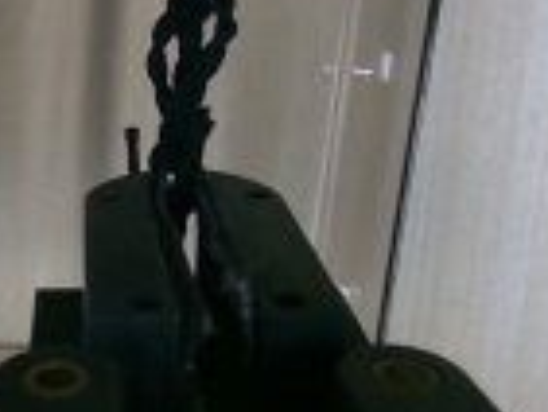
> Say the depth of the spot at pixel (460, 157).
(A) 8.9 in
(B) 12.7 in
A
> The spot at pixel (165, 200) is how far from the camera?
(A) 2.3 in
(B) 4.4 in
B
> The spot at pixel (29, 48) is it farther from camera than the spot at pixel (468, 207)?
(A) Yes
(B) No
B
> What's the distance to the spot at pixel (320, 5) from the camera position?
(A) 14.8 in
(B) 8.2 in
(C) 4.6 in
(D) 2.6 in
B
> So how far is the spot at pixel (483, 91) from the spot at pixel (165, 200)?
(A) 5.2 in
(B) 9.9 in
A
